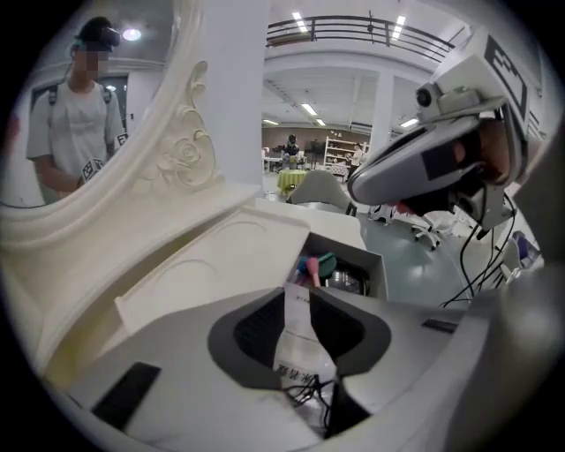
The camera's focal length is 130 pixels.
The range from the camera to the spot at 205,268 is 0.13 m.
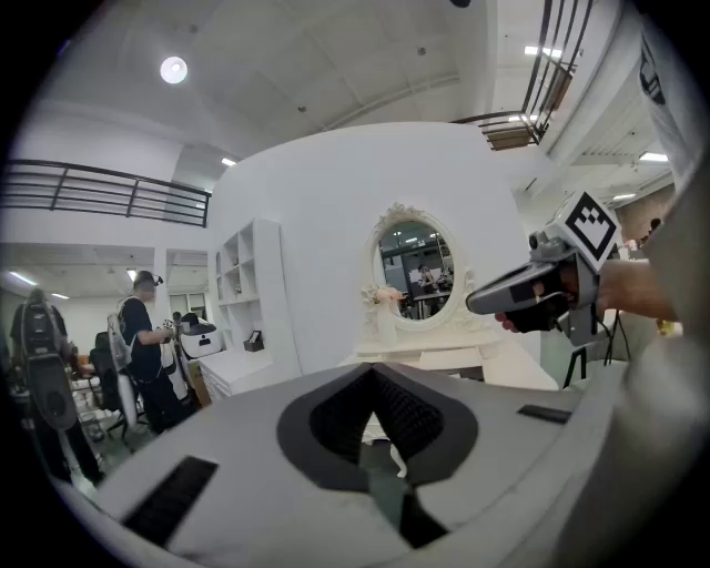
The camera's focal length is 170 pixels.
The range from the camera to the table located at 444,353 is 0.65 m.
